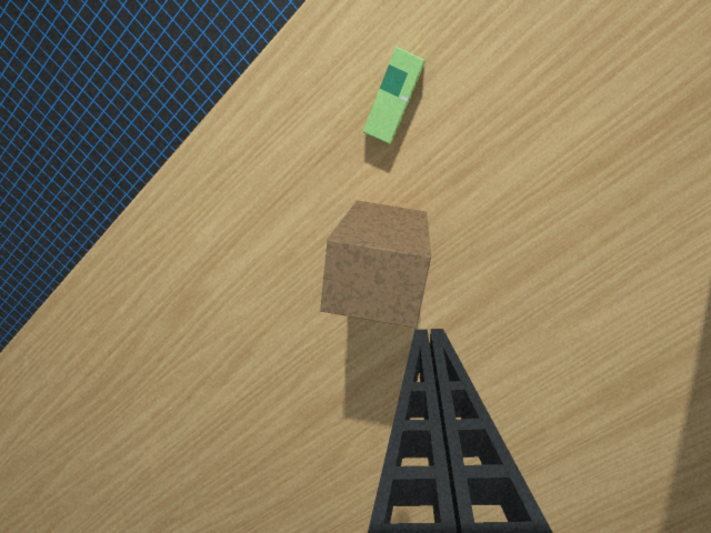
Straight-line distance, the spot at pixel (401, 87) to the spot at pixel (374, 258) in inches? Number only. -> 5.0
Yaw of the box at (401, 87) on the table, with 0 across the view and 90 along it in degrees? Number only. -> 68
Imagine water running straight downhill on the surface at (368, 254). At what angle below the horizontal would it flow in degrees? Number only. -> 0
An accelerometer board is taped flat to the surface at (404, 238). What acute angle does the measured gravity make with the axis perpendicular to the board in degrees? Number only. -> 90
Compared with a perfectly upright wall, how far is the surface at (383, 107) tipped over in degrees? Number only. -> 90
